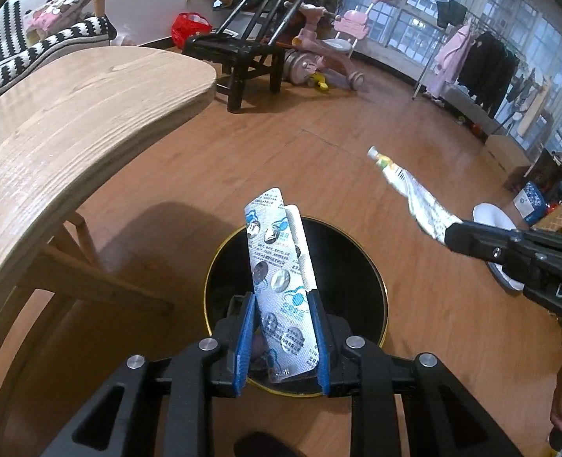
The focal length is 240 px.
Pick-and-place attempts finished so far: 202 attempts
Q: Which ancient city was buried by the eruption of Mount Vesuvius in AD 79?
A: Pompeii
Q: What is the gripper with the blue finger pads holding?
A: A white and blue printed packet
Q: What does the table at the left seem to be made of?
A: The table seems to be made of light-coloured wood.
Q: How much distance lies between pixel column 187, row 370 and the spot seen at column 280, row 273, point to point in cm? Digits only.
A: 7.8
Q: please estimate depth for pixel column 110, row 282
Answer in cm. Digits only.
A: 25.3
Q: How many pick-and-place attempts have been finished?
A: 202 attempts
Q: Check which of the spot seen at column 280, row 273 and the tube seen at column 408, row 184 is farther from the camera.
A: tube
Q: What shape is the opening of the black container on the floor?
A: Round
